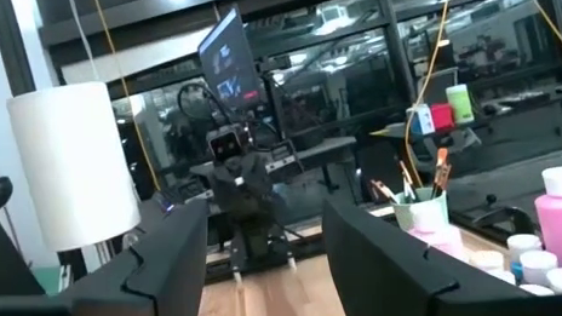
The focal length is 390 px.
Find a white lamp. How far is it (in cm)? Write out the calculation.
Pixel: (63, 121)
Opposite edges: (53, 87), (97, 242)
Size in pixels = sqrt((97 - 53)^2 + (242 - 87)^2) = 161 px
Physical size ≈ 24.7 cm
Distance from the camera = focal length * physical size / size in pixels = 390 * 24.7 / 161 = 59.8 cm
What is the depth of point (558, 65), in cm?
376.6
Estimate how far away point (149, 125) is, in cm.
379.0
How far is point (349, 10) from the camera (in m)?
3.909
